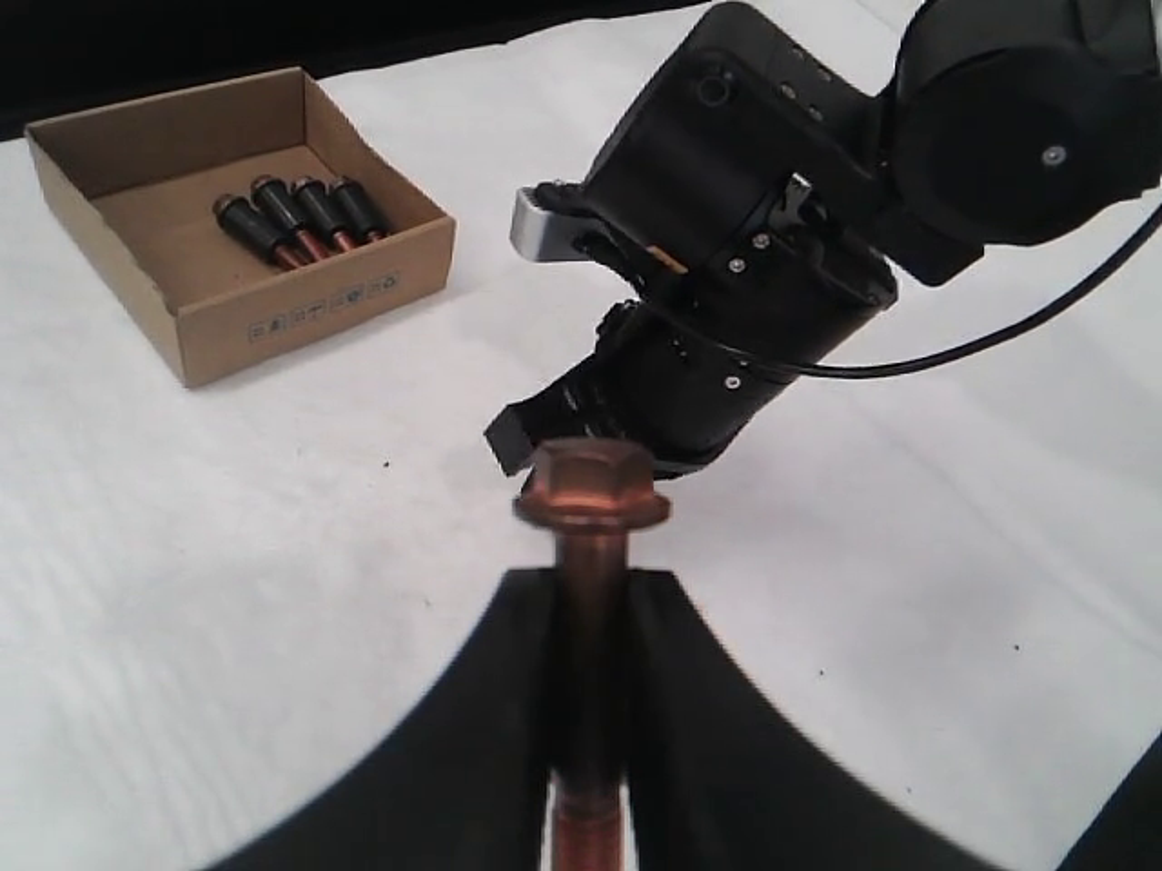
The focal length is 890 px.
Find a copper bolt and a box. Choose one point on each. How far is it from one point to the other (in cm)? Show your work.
Copper bolt: pixel (590, 494), depth ≈ 10.6 cm
Box: pixel (131, 173), depth ≈ 49.3 cm
Gap across the image ≈ 28.0 cm
Depth gap = 49.3 − 10.6 = 38.7 cm
Total distance = √(gap across the image² + depth gap²) = √(28.0² + 38.7²) = 47.8 cm
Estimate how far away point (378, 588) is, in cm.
39.6
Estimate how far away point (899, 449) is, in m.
0.521
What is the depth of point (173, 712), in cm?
34.4
